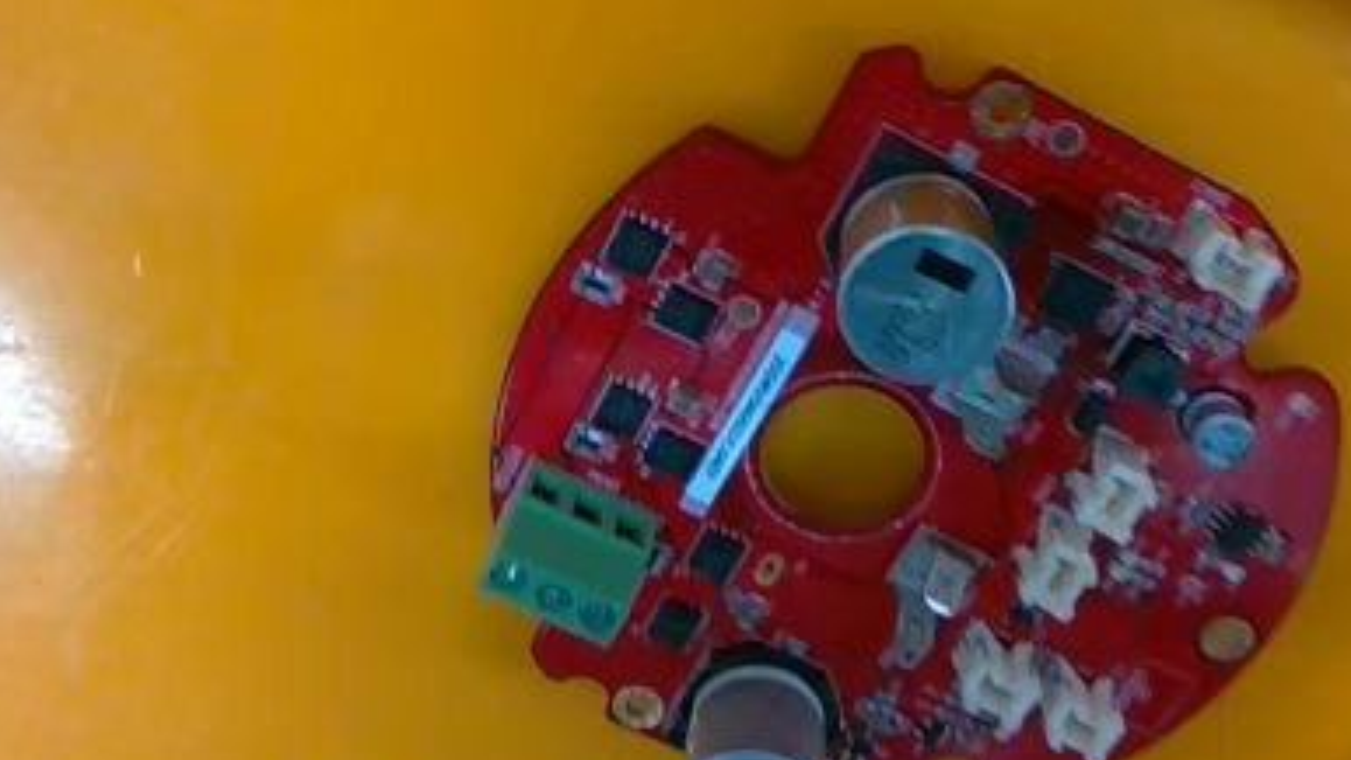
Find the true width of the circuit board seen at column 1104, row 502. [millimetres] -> roughly 91 mm
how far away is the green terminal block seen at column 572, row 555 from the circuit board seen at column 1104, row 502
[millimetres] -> roughly 55 mm
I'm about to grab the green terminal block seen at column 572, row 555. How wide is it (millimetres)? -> roughly 16 mm
